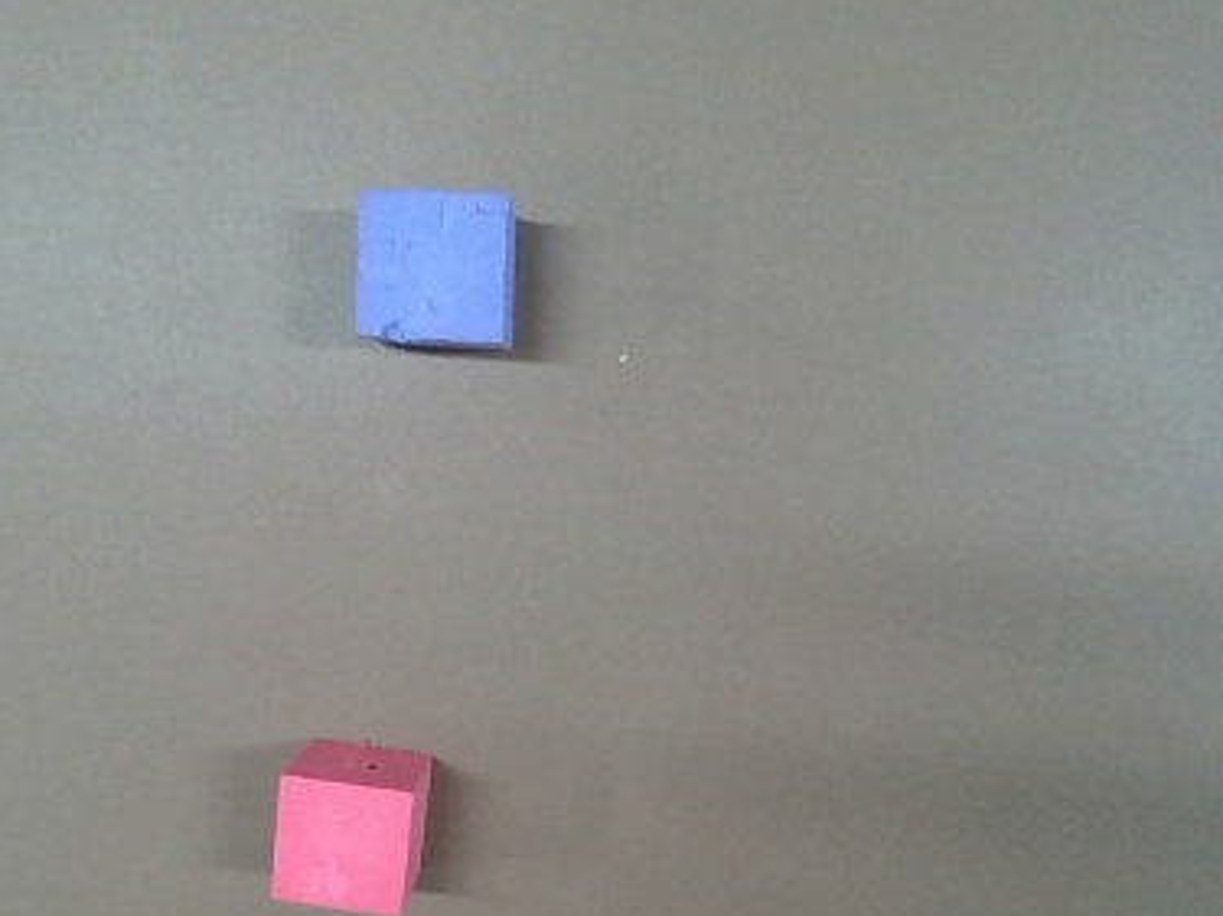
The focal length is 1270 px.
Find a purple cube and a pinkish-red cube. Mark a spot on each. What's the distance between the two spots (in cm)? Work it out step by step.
Purple cube: pixel (438, 272), depth: about 51.0 cm
Pinkish-red cube: pixel (353, 826), depth: about 55.4 cm
Offset across the image: about 23.4 cm
Depth offset = 55.4 - 51.0 = 4.4 cm
Distance = sqrt(offset across the image^2 + depth offset^2) = sqrt(23.4^2 + 4.4^2) = 23.8 cm
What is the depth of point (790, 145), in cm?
54.9
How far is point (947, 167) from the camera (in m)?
0.547
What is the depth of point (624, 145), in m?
0.552
